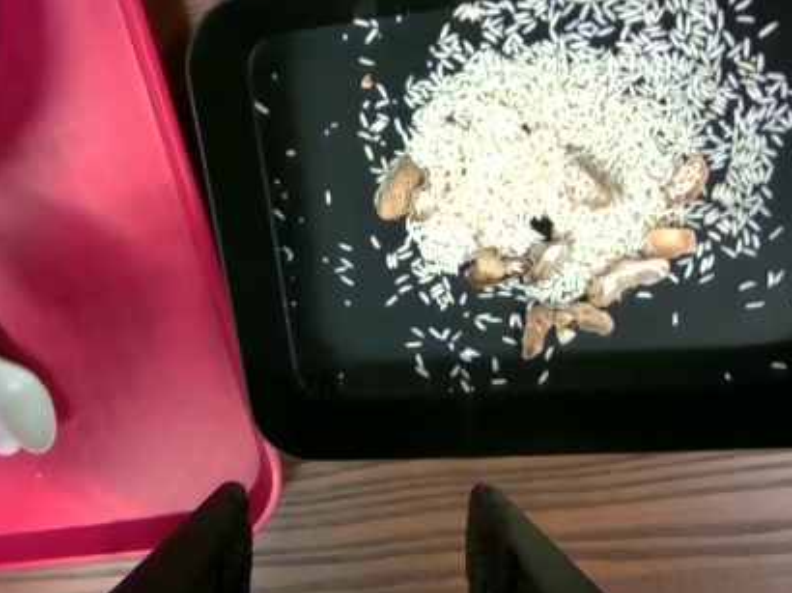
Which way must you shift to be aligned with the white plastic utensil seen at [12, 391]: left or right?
left
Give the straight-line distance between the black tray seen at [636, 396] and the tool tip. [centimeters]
21.7 cm
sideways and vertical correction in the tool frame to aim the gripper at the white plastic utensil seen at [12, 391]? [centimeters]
17.6 cm to the left / 11.1 cm down
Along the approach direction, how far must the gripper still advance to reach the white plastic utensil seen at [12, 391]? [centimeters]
19.2 cm
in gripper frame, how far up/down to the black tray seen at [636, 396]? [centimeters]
8.8 cm down
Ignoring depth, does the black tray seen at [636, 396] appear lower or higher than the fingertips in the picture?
higher
